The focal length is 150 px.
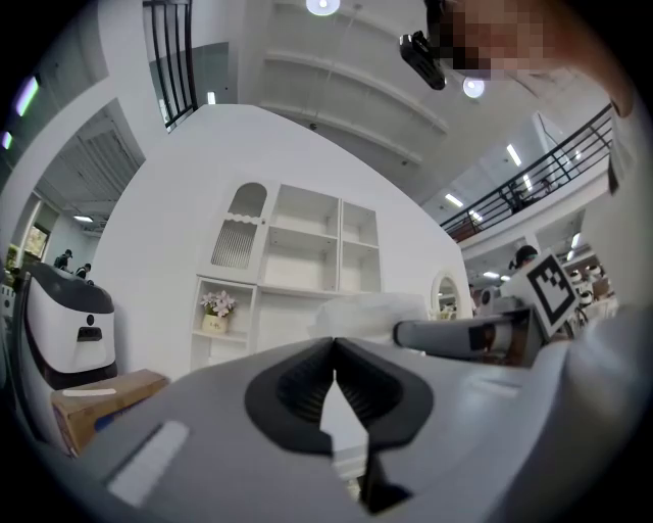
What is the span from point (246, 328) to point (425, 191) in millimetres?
6812

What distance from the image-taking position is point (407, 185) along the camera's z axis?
206.19 inches

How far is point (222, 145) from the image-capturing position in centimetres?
112.6

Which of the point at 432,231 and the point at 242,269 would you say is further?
the point at 432,231

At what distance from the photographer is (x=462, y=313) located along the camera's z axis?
4.703ft

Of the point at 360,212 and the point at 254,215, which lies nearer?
the point at 254,215

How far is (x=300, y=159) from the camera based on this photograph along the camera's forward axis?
134.7cm

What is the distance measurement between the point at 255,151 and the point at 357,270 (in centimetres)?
146.0

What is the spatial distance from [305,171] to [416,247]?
133.9 centimetres

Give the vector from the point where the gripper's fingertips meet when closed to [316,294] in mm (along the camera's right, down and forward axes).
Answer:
(-77, 128, 706)

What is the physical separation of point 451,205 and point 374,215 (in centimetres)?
700.7

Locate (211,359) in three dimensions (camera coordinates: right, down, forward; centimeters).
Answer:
(-65.5, 54.5, 64.4)

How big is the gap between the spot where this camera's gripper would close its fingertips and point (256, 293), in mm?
676

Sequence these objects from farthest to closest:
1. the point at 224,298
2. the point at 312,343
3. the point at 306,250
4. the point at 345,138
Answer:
1. the point at 345,138
2. the point at 306,250
3. the point at 224,298
4. the point at 312,343

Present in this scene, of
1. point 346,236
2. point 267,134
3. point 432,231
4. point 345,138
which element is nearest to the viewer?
point 346,236

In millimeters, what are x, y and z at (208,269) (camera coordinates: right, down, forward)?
(-556, 37, 601)

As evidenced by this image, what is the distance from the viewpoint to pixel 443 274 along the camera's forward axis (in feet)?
4.736

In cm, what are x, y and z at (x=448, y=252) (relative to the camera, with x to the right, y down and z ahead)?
(152.1, -10.7, 168.0)

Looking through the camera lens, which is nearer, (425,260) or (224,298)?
(224,298)

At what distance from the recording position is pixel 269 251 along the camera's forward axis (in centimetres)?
97.3

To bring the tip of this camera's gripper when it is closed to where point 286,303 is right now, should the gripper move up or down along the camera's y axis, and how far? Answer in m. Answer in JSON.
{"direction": "down", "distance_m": 0.210}

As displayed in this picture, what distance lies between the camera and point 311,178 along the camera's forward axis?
1303 mm

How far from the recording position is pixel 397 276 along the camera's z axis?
1.252 meters

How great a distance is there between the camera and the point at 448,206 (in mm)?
5586

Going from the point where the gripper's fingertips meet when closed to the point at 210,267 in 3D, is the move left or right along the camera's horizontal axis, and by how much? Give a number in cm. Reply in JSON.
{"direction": "left", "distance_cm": 55.7}

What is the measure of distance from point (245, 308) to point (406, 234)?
1547 millimetres

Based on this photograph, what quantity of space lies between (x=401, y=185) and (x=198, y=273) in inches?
252.33
